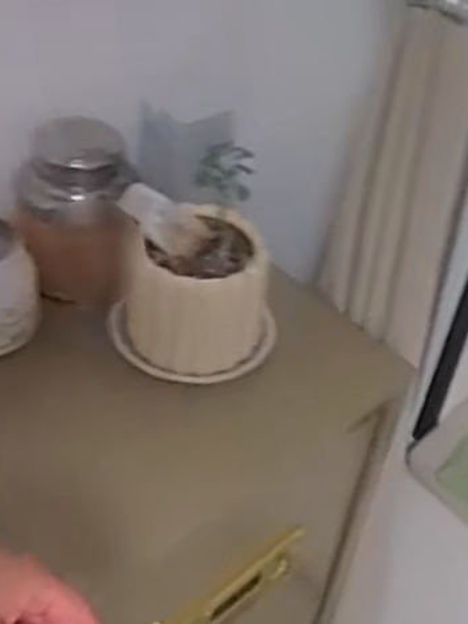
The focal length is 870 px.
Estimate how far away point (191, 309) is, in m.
0.818
